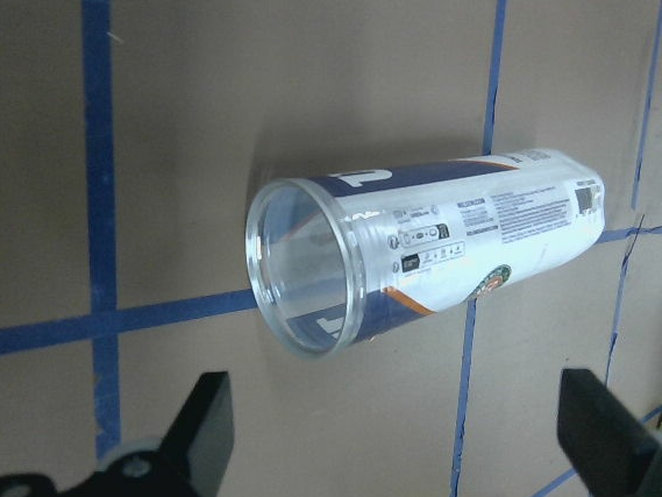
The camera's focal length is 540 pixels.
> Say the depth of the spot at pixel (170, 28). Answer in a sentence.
The spot at pixel (170, 28) is at a depth of 0.213 m.
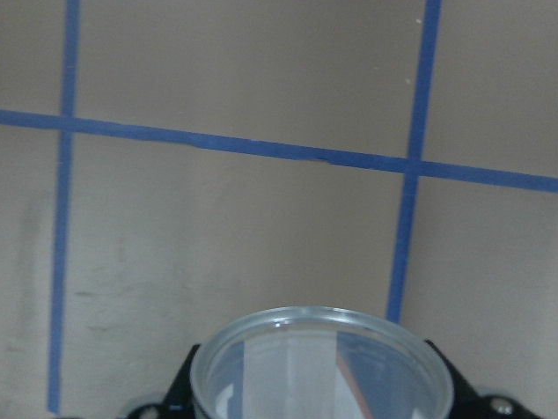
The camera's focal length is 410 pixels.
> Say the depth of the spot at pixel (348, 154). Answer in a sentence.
The spot at pixel (348, 154) is at a depth of 0.270 m.
